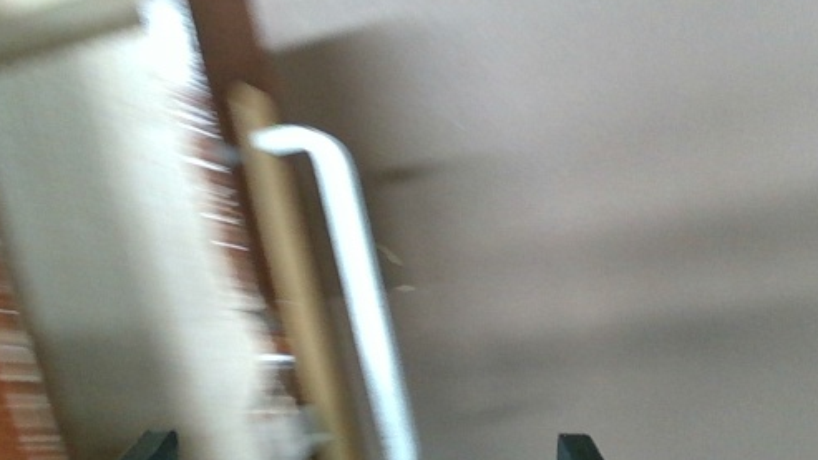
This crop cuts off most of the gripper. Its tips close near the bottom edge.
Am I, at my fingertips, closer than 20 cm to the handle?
Yes.
